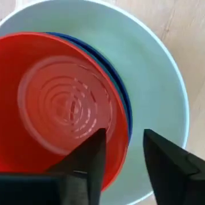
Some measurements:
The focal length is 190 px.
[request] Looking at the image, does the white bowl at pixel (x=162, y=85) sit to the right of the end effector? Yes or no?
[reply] Yes
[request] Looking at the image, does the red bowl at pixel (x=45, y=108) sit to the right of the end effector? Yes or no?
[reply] No
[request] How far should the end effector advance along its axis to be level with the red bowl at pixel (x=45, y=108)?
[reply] 38 millimeters in the pointing direction.
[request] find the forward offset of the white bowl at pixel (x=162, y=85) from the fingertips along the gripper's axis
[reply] Roughly 57 millimeters ahead of the tips.
